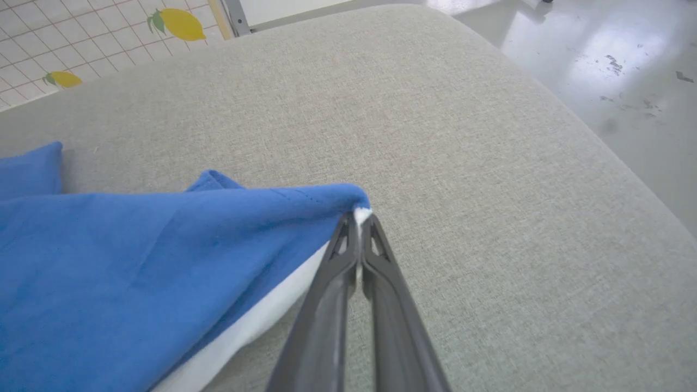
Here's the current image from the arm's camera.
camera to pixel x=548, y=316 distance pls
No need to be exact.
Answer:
0.13 m
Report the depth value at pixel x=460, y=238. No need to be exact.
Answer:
0.16 m
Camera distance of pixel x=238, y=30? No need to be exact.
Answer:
0.85 m
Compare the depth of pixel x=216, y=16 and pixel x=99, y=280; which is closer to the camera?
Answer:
pixel x=99, y=280
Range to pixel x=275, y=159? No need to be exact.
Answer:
0.19 m
